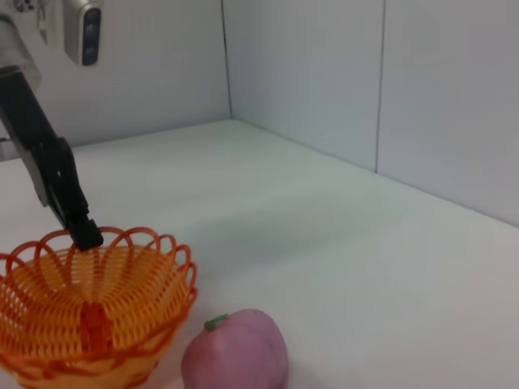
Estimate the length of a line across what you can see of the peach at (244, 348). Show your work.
Actual size ≈ 5.9 cm
Opposite edges: (186, 348), (286, 348)
Size in pixels = 286 - 186 = 100 px
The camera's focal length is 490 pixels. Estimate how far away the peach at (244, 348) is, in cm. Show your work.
Distance = focal length × actual size / size in pixels = 490 × 5.9 / 100 = 28.9 cm
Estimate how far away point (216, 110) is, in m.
0.909
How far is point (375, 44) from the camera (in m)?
0.571
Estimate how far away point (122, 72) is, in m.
0.805
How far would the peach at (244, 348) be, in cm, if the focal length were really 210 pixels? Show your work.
Distance = focal length × actual size / size in pixels = 210 × 5.9 / 100 = 12.4 cm
